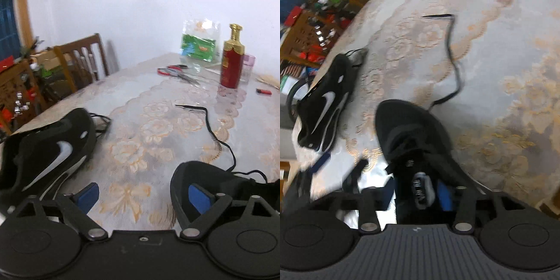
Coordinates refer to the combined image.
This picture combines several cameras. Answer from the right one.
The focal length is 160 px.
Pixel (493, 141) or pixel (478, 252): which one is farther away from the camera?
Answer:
pixel (493, 141)
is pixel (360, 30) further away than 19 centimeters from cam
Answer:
Yes.
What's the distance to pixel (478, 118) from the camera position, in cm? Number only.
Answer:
23.9
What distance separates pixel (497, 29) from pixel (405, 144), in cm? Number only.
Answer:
27.4
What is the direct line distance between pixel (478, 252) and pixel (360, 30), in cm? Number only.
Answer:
62.1
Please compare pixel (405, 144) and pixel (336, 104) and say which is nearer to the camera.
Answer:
pixel (405, 144)
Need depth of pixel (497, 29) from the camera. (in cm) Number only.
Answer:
22.7
